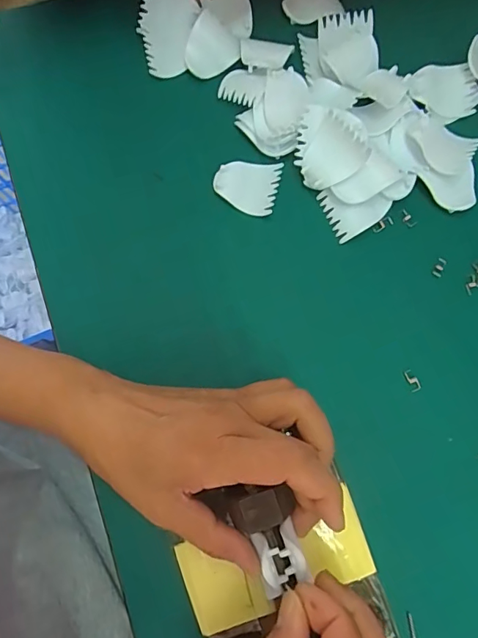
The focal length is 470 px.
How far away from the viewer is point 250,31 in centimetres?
35.6

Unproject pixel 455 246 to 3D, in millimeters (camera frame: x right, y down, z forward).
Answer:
(148, -49, 321)

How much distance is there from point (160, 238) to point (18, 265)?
0.775m

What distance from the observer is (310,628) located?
0.207 meters

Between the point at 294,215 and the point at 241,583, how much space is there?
23.5 cm

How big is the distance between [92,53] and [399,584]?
0.423m

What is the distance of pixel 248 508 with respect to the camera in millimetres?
236

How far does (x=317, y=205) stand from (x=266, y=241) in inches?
1.70

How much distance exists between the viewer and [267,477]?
22.1cm

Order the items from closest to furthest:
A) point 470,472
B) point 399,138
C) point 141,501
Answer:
point 141,501
point 470,472
point 399,138

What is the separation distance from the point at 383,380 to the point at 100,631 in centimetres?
26.8

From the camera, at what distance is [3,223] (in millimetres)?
1026

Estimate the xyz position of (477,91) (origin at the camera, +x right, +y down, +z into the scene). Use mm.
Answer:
(172, -164, 337)

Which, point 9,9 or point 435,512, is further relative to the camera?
point 9,9

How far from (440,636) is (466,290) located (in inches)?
8.37

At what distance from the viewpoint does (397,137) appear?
0.326 m

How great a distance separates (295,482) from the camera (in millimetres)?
219

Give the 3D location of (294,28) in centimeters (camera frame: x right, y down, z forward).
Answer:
(4.3, -22.5, 36.3)

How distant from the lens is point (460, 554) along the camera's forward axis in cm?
28.4

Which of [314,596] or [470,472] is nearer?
[314,596]

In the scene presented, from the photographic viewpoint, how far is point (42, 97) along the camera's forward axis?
35.5cm

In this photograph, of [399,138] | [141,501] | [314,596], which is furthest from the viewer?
[399,138]
